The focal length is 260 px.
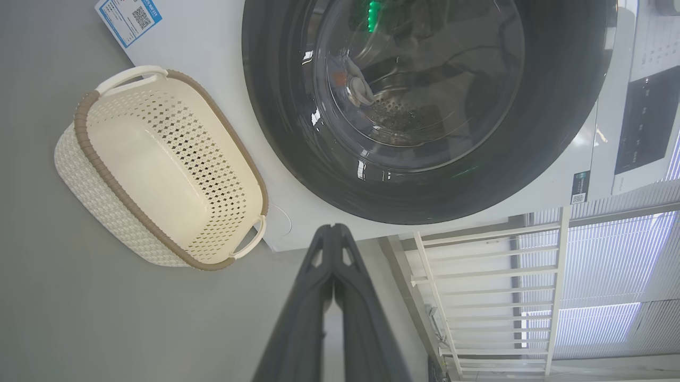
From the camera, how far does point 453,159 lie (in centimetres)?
41.2

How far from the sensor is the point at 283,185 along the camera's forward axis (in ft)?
1.725

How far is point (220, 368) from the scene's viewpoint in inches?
18.87

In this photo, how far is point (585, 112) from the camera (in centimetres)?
31.3

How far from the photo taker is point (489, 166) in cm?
39.2

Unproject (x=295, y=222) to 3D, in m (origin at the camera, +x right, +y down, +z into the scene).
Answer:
(-0.099, 0.081, 0.580)

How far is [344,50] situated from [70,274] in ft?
1.596

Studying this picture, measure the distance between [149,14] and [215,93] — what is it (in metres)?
0.145

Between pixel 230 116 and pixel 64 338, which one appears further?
pixel 230 116

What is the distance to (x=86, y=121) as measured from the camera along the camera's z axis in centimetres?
27.0

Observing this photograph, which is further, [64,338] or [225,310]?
[225,310]

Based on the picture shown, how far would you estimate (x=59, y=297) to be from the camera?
1.006 ft

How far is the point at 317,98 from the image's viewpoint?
418mm

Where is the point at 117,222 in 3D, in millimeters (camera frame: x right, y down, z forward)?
(-287, 47, 329)

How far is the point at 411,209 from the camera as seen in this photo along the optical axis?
44.5cm

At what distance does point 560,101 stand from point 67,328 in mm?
680

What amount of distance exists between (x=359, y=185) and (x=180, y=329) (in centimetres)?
38.9

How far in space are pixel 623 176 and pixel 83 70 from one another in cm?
85.5

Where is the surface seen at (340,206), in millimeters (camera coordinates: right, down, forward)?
(0, 37, 467)

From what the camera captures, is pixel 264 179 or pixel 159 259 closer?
pixel 159 259

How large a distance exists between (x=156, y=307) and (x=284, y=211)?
0.273 meters
